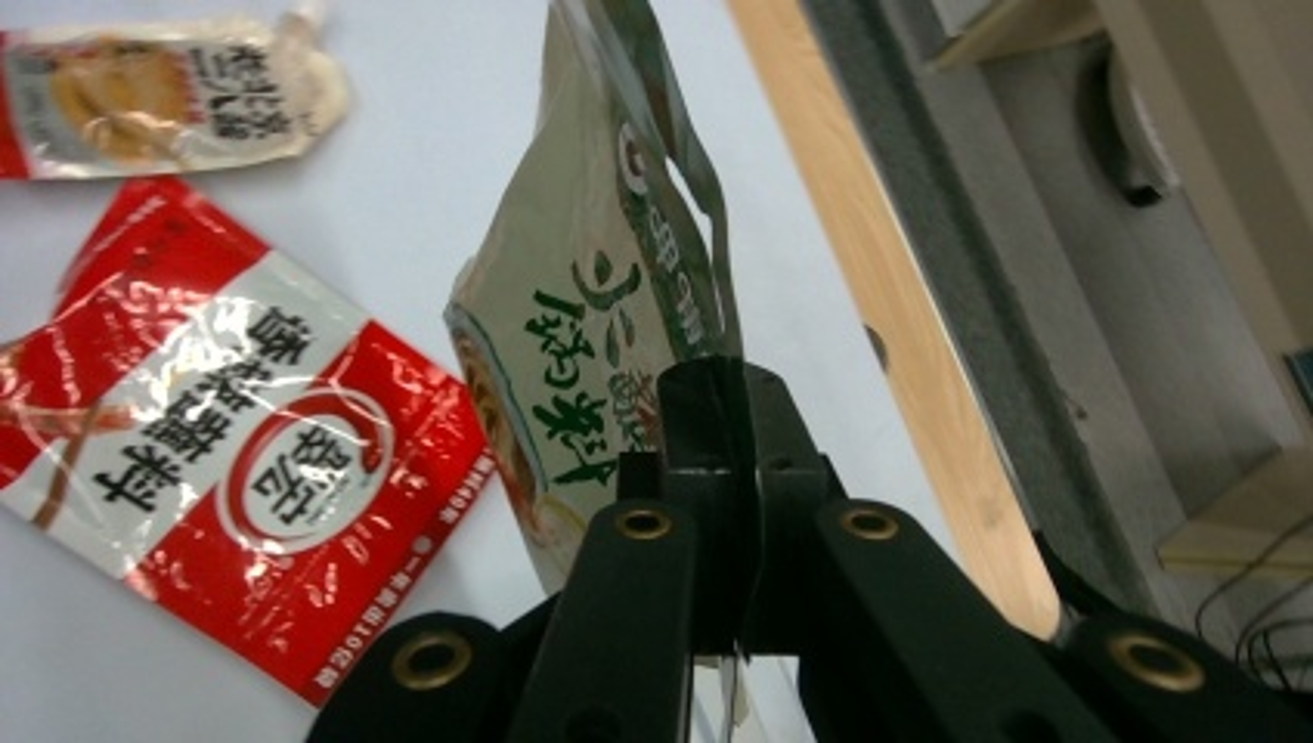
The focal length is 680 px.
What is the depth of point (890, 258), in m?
0.518
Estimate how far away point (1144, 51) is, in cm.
114.6
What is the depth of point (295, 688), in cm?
28.9
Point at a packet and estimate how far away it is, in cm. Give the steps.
Location: (243, 456)
Opposite edges: (56, 317), (416, 574)
Size in the image = √((416 − 56)² + (574 − 317)²) = 442 px
True size ≈ 19.0 cm
Depth = focal length × true size ÷ size in the image = 680 × 19.0 ÷ 442 = 29.2 cm
